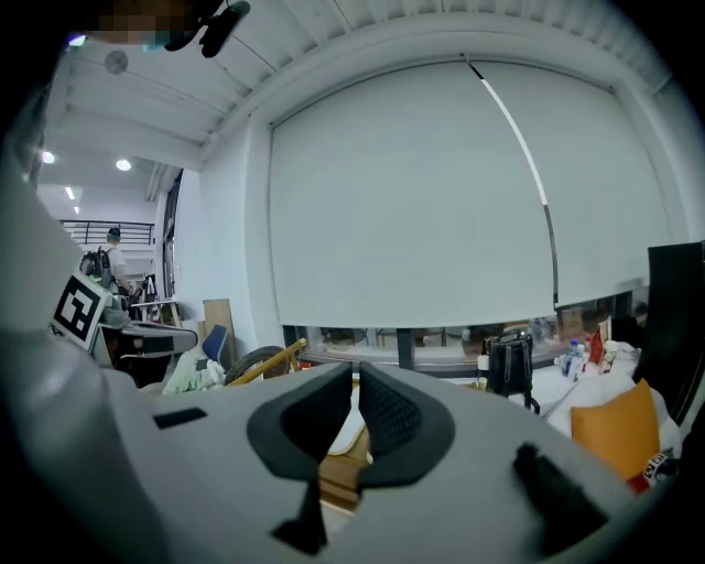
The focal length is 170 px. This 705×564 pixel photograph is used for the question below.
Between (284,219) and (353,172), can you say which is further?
(284,219)

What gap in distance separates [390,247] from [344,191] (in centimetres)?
45.3

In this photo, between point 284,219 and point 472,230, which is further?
point 284,219

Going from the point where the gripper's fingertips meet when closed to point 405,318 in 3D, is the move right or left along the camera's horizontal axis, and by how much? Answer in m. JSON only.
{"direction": "right", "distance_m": 0.268}

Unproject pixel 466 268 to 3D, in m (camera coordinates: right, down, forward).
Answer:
(0.532, -0.065, 0.718)

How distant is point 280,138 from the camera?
1.13 m

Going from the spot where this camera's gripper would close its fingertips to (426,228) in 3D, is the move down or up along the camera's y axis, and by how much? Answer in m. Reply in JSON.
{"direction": "up", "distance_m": 0.320}

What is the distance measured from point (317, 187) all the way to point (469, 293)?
109.1cm

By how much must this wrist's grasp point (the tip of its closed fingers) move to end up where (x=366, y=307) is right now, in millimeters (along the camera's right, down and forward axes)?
(63, 94, 817)

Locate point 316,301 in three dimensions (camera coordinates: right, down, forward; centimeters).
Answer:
(-25.4, 12.6, 104.7)

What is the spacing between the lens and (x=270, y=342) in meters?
1.12

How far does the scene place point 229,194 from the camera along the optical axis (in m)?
1.10

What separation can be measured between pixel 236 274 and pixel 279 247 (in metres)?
0.39

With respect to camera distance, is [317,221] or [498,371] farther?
[317,221]

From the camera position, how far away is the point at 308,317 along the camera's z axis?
1.08 meters

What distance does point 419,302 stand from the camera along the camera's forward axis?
814 millimetres

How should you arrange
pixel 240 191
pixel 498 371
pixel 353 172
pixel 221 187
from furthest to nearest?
pixel 221 187 > pixel 240 191 > pixel 353 172 > pixel 498 371

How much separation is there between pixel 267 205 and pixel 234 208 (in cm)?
26.5

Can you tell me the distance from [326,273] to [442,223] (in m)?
0.70

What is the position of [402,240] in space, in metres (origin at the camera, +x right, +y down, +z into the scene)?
(0.239, -0.212, 0.827)

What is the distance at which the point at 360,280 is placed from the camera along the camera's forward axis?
92.6cm

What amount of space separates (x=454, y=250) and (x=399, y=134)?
752 mm

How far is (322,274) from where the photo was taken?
101.9 cm

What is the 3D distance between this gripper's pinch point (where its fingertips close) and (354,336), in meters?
1.53

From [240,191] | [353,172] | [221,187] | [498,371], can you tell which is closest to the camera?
[498,371]

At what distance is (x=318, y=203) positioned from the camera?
1.00 meters

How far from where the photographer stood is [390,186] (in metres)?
0.83
